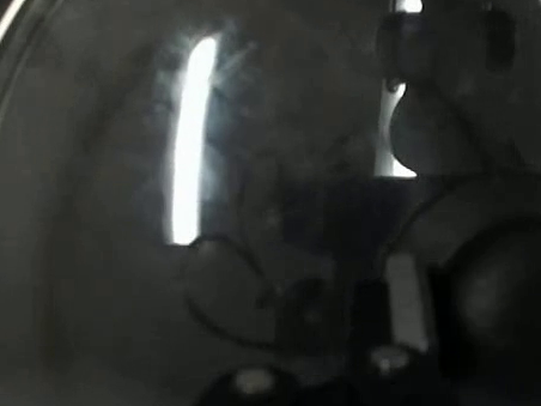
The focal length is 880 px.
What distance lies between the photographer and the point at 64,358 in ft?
0.689

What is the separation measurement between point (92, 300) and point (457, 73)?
101 mm

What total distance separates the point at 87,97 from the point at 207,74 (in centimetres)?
2.8

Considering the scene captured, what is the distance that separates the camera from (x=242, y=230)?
208mm

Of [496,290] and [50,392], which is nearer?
[496,290]

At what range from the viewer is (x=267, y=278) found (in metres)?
0.208

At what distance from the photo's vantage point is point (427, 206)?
18.0 centimetres

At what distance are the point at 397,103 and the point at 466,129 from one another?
0.018m

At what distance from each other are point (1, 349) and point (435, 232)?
10.3cm

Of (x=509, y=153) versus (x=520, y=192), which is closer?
(x=520, y=192)

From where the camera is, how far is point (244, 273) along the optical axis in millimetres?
209

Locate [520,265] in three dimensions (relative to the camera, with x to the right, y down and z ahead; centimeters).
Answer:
(4.5, 1.1, 15.5)

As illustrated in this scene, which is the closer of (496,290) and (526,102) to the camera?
(496,290)

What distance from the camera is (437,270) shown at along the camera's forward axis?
0.536 feet

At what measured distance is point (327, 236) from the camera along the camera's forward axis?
0.207 meters

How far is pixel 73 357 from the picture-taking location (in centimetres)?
21.0

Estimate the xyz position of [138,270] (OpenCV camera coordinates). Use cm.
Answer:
(-3.0, 1.6, 21.0)

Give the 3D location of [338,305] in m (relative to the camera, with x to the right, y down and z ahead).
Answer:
(0.016, 0.024, 0.207)

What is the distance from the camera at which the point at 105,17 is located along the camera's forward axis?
0.681 ft

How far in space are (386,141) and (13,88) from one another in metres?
0.085
